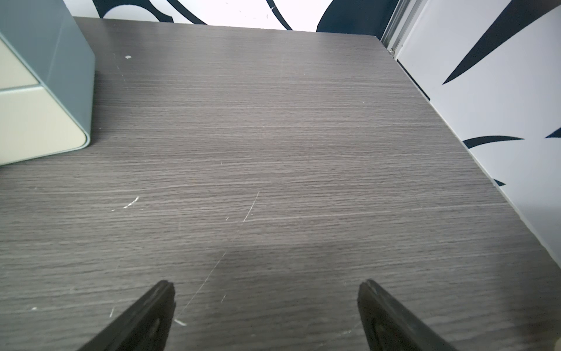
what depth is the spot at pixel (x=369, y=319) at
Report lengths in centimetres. The depth is 8.6 centimetres.
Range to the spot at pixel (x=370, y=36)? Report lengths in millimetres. It's roughly 386 millimetres from the lens.
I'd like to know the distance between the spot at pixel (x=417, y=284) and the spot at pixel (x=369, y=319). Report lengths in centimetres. That's roughly 8.1 centimetres.
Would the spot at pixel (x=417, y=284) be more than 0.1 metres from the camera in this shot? Yes.
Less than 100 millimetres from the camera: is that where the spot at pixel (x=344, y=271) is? No.
